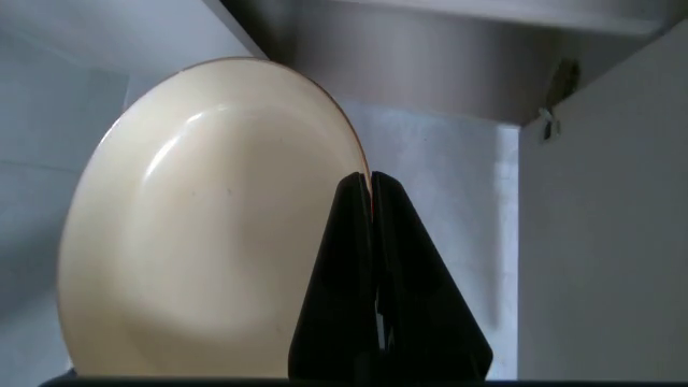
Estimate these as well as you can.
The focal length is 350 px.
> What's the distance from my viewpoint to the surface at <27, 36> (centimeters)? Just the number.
52.1
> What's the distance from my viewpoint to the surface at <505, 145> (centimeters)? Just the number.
63.4
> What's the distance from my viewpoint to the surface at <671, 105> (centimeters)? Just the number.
21.7
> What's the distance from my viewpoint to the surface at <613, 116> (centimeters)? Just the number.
28.1
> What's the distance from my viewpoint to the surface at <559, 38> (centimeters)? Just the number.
45.4
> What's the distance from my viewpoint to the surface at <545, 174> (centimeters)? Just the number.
41.9
